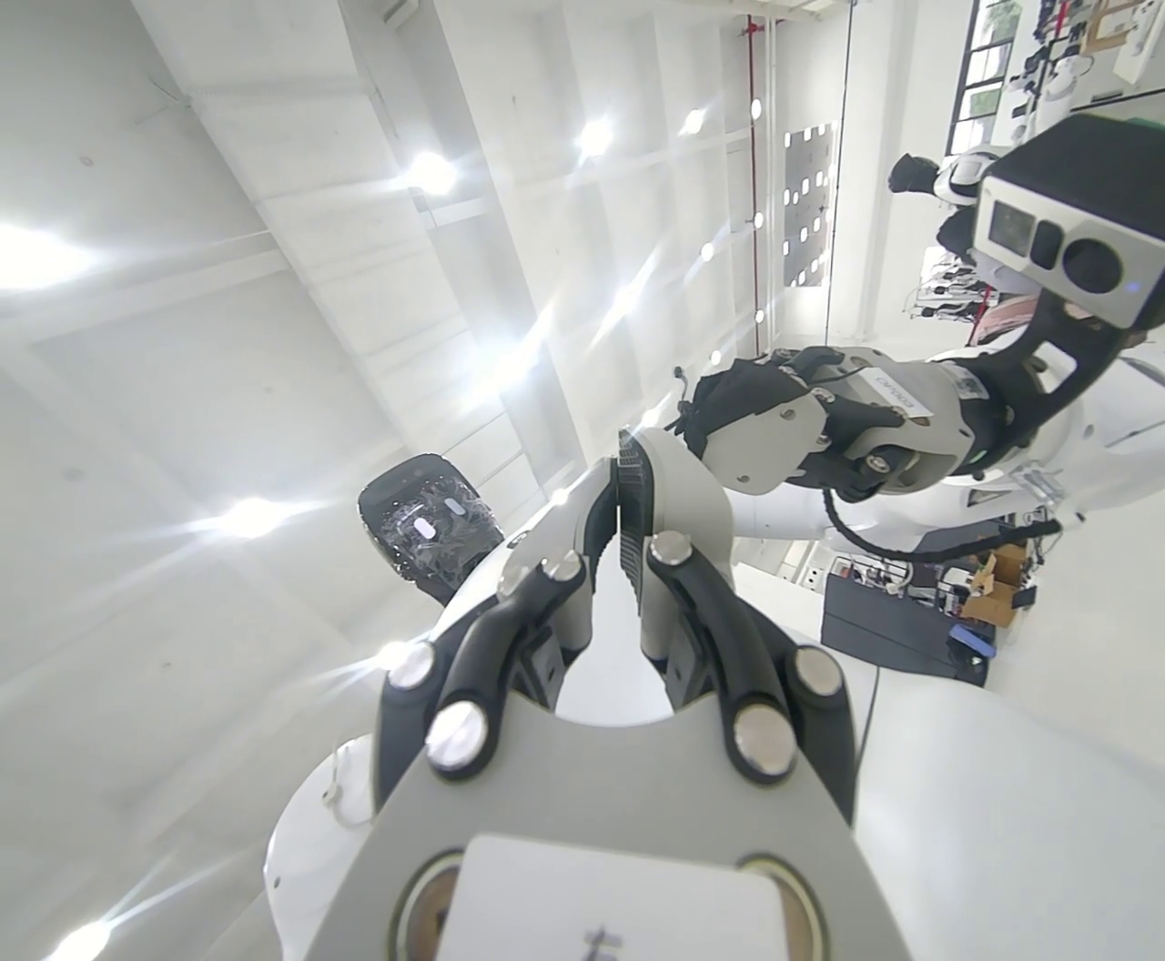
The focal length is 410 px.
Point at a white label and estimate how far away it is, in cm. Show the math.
Position in the image: (523, 899)
Opposite edges: (453, 898), (779, 898)
Apparent span = 779 - 453 = 326 px
Actual span ≈ 3.6 cm
Depth = focal length · actual span / apparent span = 410 · 3.6 / 326 = 4.5 cm
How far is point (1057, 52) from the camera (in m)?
1.869
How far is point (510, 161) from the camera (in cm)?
352.7
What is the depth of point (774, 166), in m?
5.921
